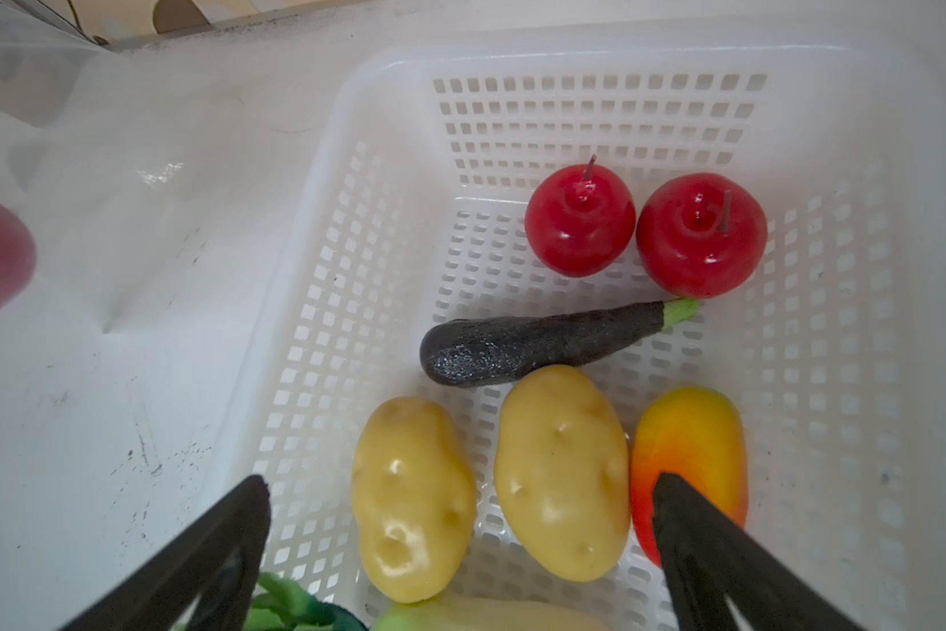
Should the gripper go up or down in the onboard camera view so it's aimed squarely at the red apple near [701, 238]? Up
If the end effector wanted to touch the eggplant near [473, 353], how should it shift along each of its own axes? 0.8 cm to the right, then 4.8 cm down, then 11.8 cm forward
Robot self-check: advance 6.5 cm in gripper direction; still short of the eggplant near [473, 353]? Yes
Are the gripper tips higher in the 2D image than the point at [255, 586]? Yes
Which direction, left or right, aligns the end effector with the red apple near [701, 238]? Right
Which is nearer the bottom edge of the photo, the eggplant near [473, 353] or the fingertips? The fingertips
